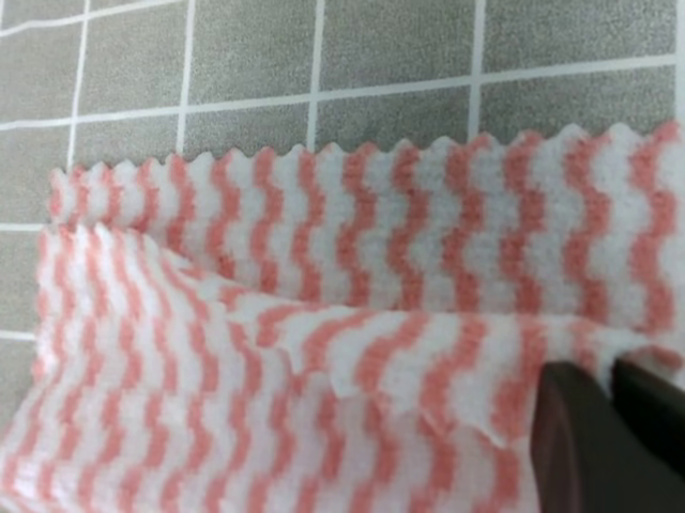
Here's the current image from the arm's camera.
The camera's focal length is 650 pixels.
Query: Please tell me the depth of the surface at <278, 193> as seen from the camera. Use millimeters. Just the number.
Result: 194
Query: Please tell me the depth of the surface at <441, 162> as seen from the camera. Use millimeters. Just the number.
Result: 174
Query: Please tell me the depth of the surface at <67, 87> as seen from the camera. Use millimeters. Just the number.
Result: 238
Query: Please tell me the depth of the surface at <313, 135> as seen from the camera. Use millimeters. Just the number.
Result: 193
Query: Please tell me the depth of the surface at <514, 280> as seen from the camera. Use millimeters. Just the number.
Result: 163
